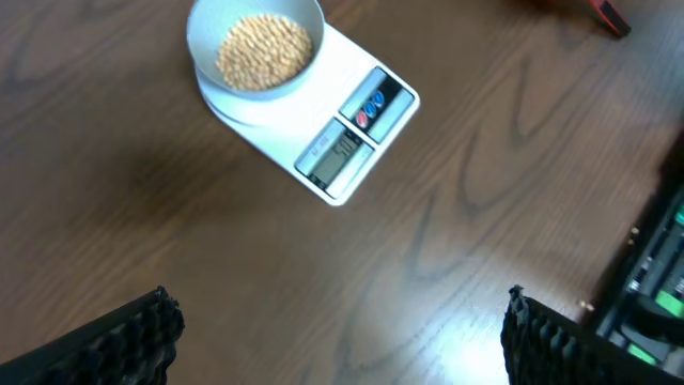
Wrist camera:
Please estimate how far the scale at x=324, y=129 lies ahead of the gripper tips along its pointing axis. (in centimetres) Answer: approximately 27.6 cm
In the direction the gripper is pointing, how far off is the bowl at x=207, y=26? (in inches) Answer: approximately 11.2 in
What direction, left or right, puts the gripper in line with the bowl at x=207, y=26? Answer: left
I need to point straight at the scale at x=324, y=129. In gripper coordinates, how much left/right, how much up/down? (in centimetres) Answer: left by 2.1 cm, down by 2.7 cm
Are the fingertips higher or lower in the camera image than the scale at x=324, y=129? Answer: lower
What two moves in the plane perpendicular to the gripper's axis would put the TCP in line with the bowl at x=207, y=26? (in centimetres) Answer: left by 12.7 cm, up by 7.0 cm
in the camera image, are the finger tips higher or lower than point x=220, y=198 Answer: lower
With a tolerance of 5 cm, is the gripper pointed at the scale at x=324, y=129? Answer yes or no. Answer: yes
